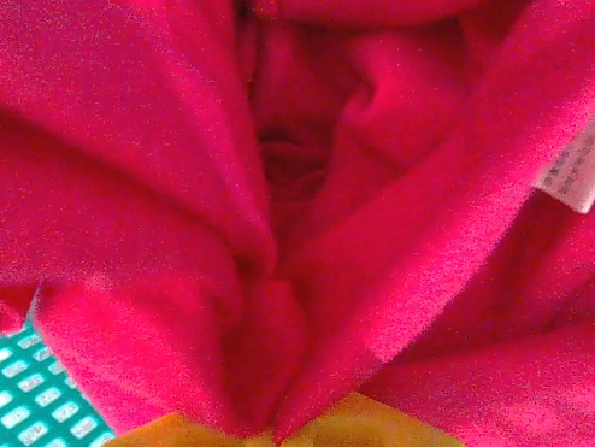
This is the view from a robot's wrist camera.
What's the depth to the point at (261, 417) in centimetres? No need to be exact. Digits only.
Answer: 7
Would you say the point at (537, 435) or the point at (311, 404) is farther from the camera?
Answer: point at (537, 435)
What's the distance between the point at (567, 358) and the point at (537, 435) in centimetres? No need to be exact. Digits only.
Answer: 2
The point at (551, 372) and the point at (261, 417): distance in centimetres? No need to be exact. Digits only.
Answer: 6
